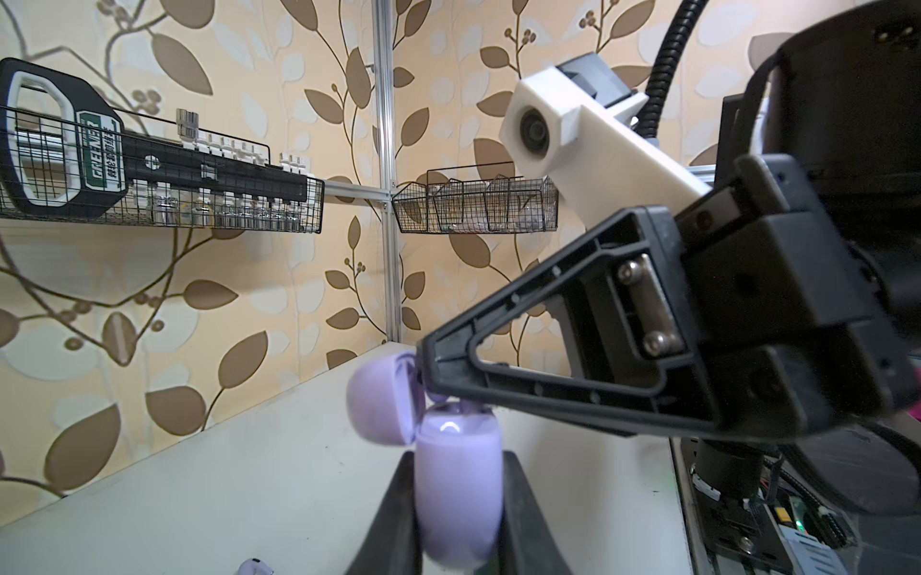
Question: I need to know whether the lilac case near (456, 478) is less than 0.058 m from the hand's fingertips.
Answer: yes

